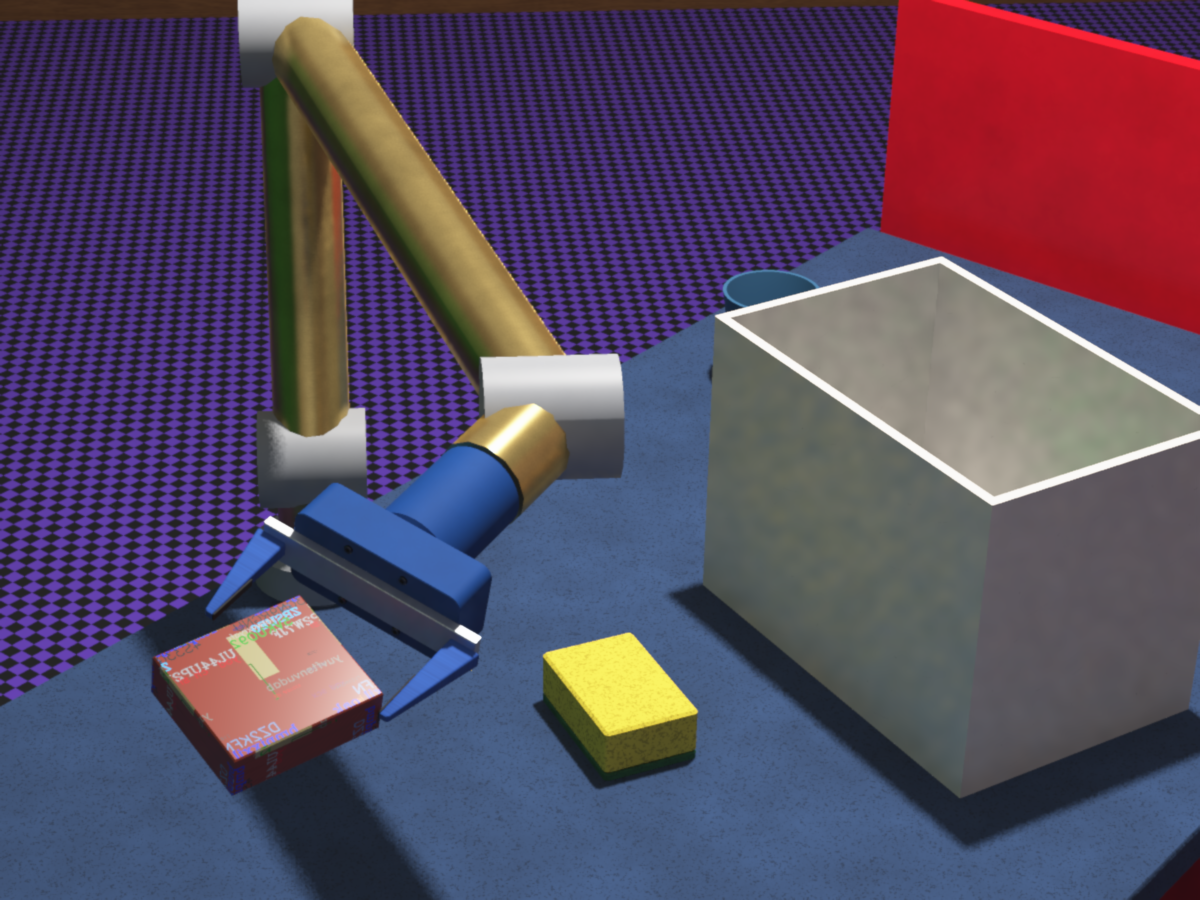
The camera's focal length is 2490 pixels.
(1) What's the depth to the sponge at (619, 706)? Use cm.
Solution: 163 cm.
(2) Report the depth value at the box at (265, 694). Use cm.
Solution: 120 cm.
(3) How long would a straight line from the box at (265, 694) to the spot at pixel (226, 704) be? Use cm.
Solution: 2 cm.
(4) What's the straight distance from the sponge at (619, 706) over to the spot at pixel (284, 415)? Use cm.
Solution: 33 cm.
(5) Has the spot at pixel (226, 704) got more than 300 cm of space between it and the camera?
Solution: No.
